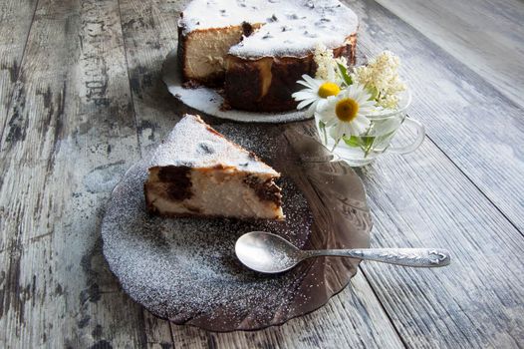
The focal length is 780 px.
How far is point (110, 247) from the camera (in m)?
0.527
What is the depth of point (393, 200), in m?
0.612
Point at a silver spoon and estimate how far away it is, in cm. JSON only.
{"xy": [289, 255], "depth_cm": 53.3}
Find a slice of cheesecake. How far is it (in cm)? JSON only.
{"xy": [209, 176], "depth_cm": 56.9}
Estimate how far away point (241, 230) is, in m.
0.565
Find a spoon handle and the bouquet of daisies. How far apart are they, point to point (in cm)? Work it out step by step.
Spoon handle: pixel (392, 255), depth ≈ 53.5 cm
Bouquet of daisies: pixel (350, 94), depth ≈ 57.9 cm
Offset across the image ≈ 11.7 cm
Depth offset = 57.9 - 53.5 = 4.4 cm
Straight-line distance = √(offset across the image² + depth offset²) = √(11.7² + 4.4²) = 12.5 cm
